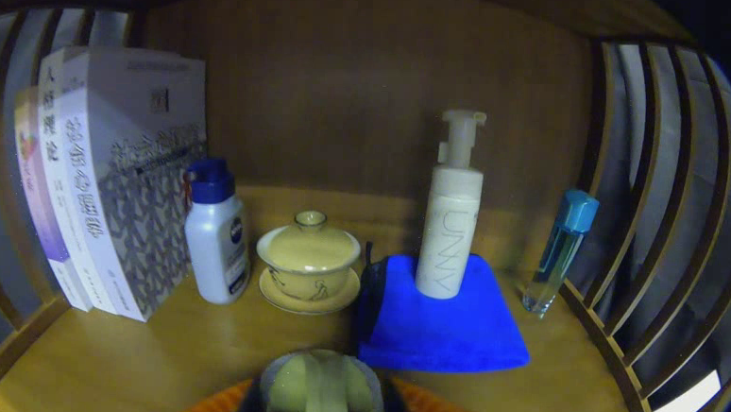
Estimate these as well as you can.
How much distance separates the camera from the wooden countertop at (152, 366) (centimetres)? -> Estimated at 15.1 centimetres.
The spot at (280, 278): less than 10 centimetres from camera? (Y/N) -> N.
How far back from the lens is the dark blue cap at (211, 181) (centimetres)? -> That's 20.0 centimetres.
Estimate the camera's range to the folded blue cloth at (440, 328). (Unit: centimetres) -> I'd estimate 21.3 centimetres.
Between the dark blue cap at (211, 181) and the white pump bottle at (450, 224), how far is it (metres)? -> Somewhere around 0.184 metres.
